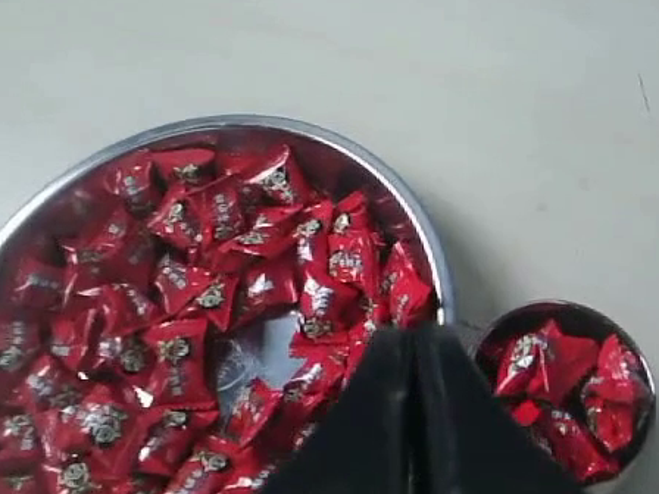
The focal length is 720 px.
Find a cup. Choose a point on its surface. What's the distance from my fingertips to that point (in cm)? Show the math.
Where the fingertips would meet: at (415, 376), depth ≈ 12.0 cm
Cup: at (646, 381), depth ≈ 24.9 cm
Forward = object depth - fingertip depth = 24.9 - 12.0 = 12.9 cm
Right of the fingertips ≈ 7.9 cm
Down from the fingertips ≈ 3.6 cm
Straight-line distance = √(forward² + right² + down²) = √(12.9² + 7.9² + 3.6²) = 15.5 cm
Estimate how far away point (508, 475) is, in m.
0.074
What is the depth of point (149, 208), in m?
0.379
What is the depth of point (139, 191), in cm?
37.6
